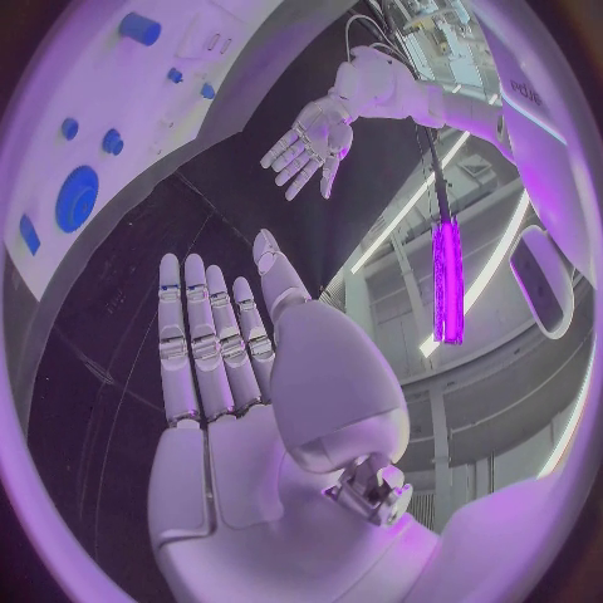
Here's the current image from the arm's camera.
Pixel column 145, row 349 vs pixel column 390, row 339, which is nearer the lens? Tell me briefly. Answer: Pixel column 145, row 349 is closest.
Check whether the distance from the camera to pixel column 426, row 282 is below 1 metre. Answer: no
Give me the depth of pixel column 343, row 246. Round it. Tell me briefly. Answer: Pixel column 343, row 246 sits about 1.3 metres away.
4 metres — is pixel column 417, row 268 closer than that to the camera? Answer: yes
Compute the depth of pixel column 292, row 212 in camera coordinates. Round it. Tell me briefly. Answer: The depth is 1.1 metres.
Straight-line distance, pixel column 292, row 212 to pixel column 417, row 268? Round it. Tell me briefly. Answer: Approximately 2.5 metres.
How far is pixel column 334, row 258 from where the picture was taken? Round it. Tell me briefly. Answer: The camera is 1.3 metres from pixel column 334, row 258.
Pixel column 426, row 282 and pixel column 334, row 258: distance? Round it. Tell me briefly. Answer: That's roughly 2.0 metres.
